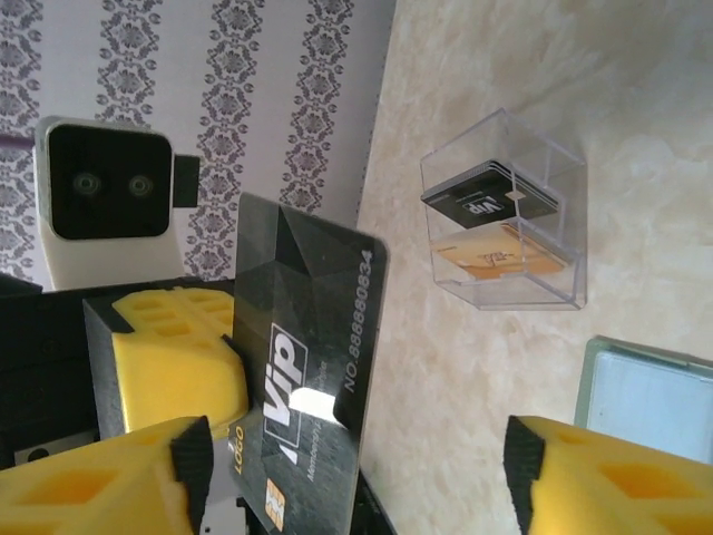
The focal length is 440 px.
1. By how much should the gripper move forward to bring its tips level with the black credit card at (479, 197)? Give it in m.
Approx. 0.219 m.
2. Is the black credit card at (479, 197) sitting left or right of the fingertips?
Going by the photo, right.
